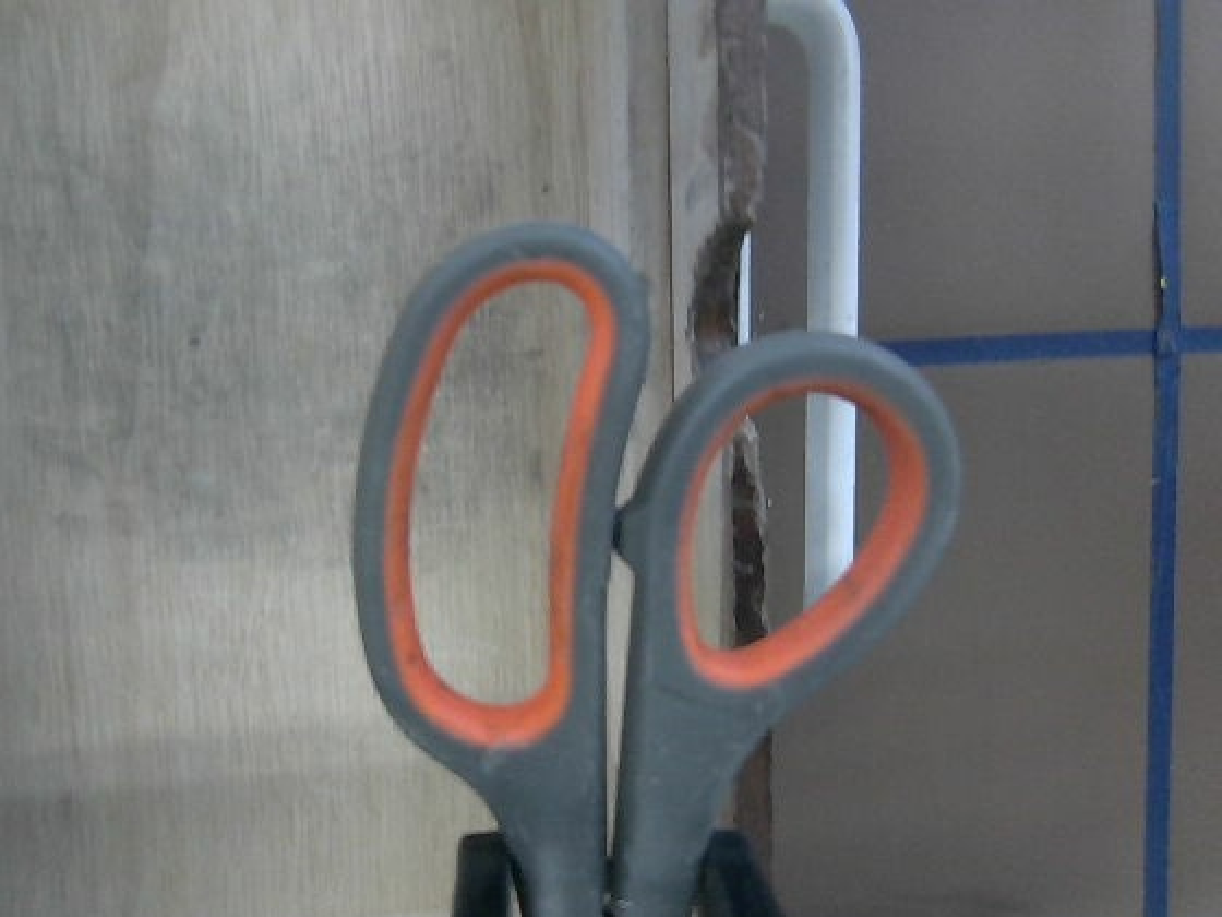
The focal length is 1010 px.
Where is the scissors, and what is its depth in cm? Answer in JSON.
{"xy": [603, 911], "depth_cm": 15.1}
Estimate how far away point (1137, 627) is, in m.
0.395
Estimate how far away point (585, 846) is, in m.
0.145
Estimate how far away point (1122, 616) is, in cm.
39.4
